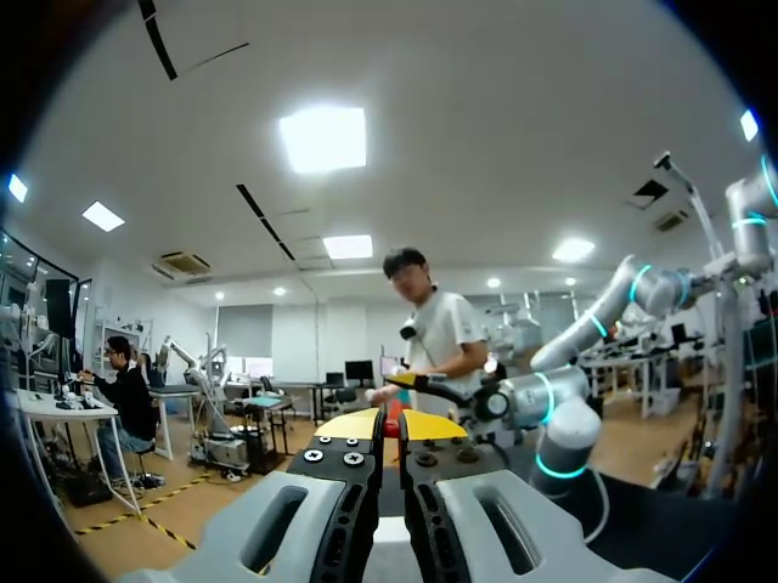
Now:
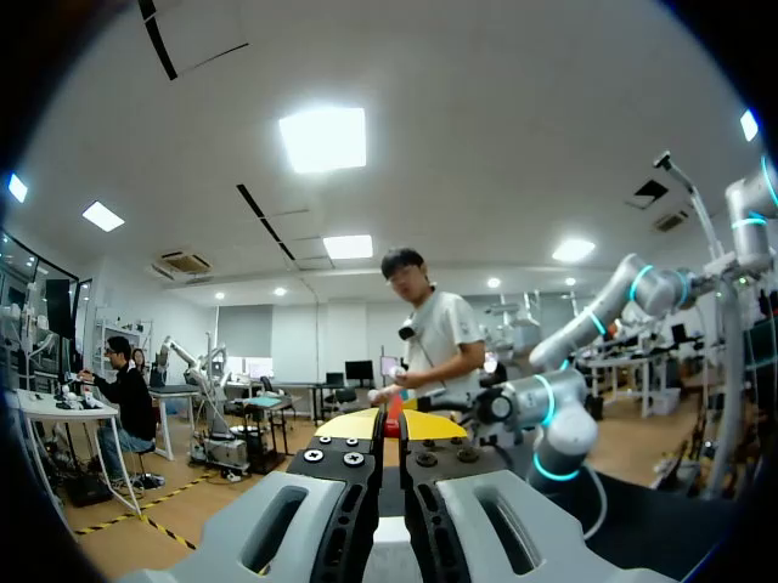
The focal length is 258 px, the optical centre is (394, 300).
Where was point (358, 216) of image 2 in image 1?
[357, 217]
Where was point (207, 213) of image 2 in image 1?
[207, 213]
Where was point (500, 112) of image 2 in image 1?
[500, 112]
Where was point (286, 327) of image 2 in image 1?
[286, 327]
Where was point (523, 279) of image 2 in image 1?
[523, 280]
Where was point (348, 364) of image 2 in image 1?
[348, 364]
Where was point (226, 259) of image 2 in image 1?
[226, 259]
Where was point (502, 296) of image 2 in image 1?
[502, 297]
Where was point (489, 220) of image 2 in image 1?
[489, 220]
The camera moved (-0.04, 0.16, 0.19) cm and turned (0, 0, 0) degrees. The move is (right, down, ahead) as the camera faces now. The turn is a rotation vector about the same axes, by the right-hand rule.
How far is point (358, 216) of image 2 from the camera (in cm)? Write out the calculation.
Same point in image 1: (357, 217)
Lens distortion: small
Without the rotation = (357, 217) rotated by (0, 0, 0) degrees = (357, 217)
Shift in x = 357 − 358 = -1 px, too small to triangulate
Estimated depth ≈ 265.0 cm
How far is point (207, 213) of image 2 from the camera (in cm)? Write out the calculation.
Same point in image 1: (207, 213)
Lens distortion: too large to triangulate
Estimated depth ≈ 207.9 cm
